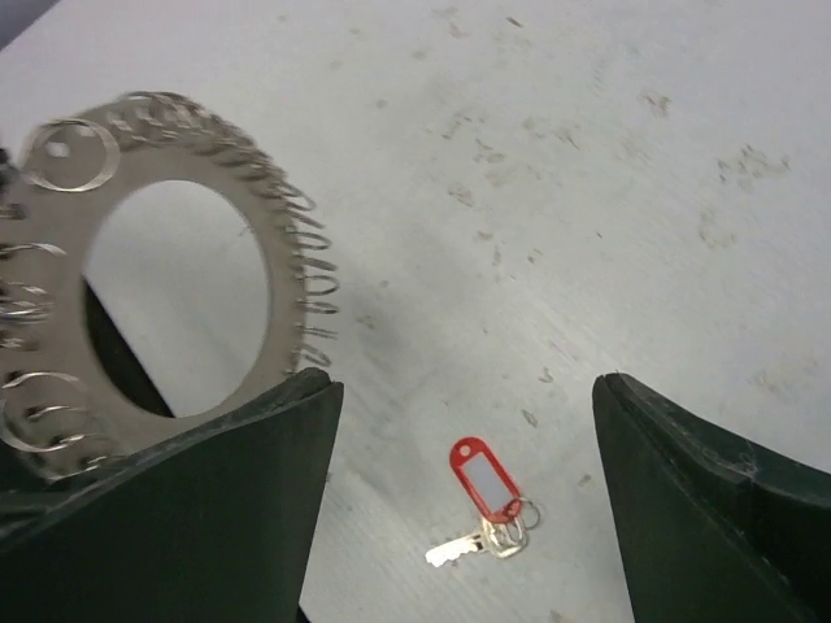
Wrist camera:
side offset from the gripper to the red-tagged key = 0.8 cm to the right
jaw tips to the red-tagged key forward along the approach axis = 4.0 cm
